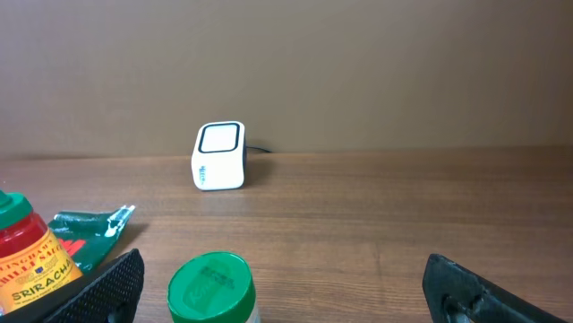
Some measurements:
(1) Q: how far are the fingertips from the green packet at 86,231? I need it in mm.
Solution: I'd put it at 414 mm.
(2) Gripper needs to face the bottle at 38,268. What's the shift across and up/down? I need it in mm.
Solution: 193 mm left and 100 mm down.
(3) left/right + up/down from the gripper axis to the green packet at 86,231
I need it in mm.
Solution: It's 276 mm left and 185 mm down in the gripper's frame.
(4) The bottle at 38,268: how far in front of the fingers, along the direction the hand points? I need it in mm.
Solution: 97 mm more.
